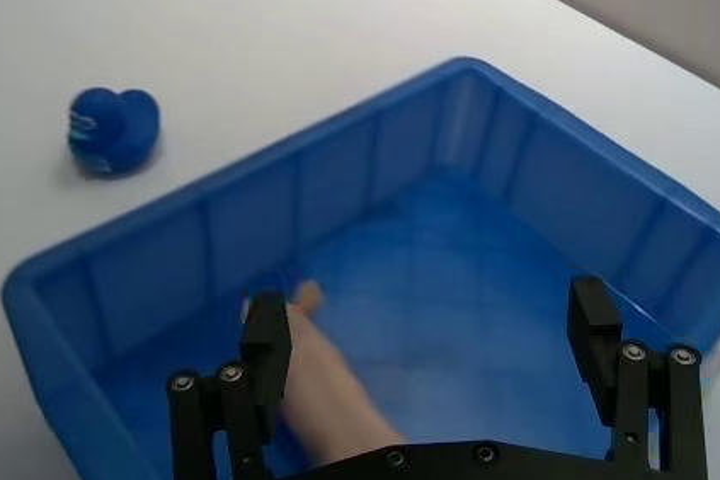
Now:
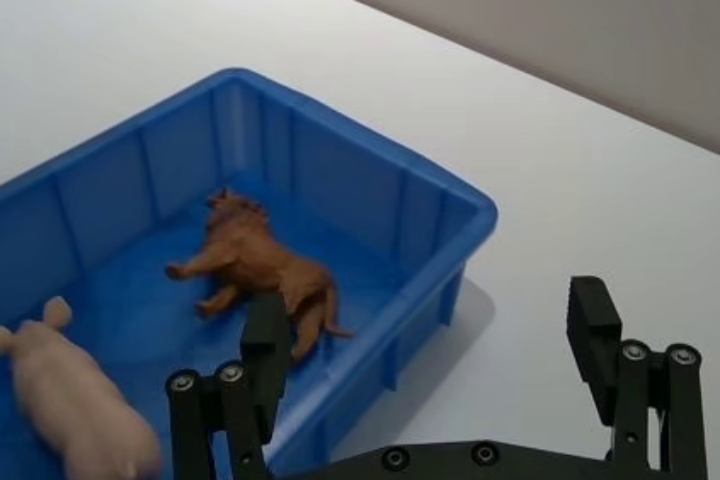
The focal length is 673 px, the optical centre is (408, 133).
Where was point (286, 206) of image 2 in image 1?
[498, 211]
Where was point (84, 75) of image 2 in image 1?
[286, 41]
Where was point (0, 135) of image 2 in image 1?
[208, 91]
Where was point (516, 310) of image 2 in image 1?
out of view
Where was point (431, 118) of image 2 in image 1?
[641, 136]
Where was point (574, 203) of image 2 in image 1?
out of view
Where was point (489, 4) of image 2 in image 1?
[710, 20]
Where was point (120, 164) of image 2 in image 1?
[355, 145]
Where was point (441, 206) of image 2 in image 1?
[698, 245]
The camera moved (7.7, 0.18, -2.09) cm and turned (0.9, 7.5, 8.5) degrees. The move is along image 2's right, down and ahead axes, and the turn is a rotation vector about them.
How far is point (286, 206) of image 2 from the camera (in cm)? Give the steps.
In image 1: (498, 211)
Lens distortion: small
With the camera's turn undone = (498, 211) rotated by (-0.9, -7.5, -8.5) degrees = (421, 213)
Parallax in x = 421 - 286 = 135 px
Pixels from centre = 421 - 408 = 13 px
Depth = (focal length * move right - pixels from centre * move ahead) / parallax = (673 * 7.7 - 13 * (-2.09)) / 135 = (5182.1 - (-27.17)) / 135 = 5209.27 / 135 = 38.6 cm
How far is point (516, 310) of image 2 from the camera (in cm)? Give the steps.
In image 1: out of view, so can't triangulate
Depth by eye ≈ 35.1 cm
